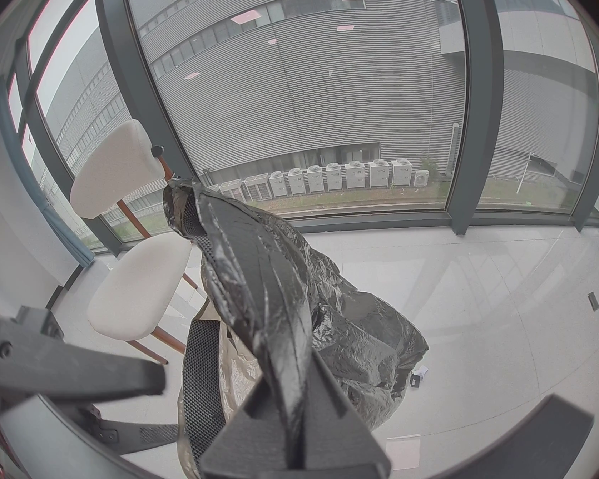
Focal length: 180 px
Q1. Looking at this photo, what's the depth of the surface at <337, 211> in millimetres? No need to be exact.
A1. 1019 mm

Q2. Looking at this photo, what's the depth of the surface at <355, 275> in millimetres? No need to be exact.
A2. 781 mm

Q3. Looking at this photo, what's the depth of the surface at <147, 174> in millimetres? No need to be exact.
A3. 378 mm

